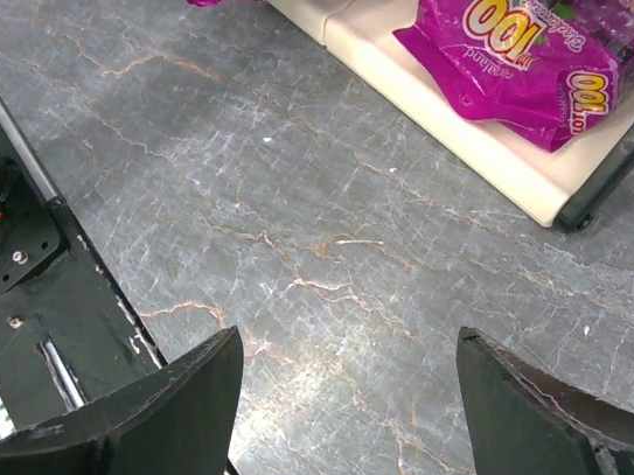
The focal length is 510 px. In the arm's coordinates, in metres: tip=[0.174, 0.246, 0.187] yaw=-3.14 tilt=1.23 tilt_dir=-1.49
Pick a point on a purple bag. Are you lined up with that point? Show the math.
Purple bag: at (536, 63)
Where the gripper would land, going straight down: (410, 401)
Offset right in the picture ~ 0.087 m
Offset up in the picture ~ 0.186 m
Picture right, in the arm's axes = (cos(yaw), sin(yaw)) = (cos(-3.14), sin(-3.14)) = (-1.000, -0.002)
Picture up, in the arm's axes = (-sin(yaw), cos(yaw)) = (0.002, -1.000)
Move = offset right * picture right + offset up * picture up = 0.087 * (-1.000, -0.002) + 0.186 * (0.002, -1.000) = (-0.087, -0.186) m
Goal = tip + move = (0.174, 0.246) + (-0.087, -0.186) = (0.087, 0.060) m
Length of the move = sqrt((-0.087)**2 + (-0.186)**2) = 0.205 m
Lined up (within 0.02 m)? 0.205 >= 0.02, so no
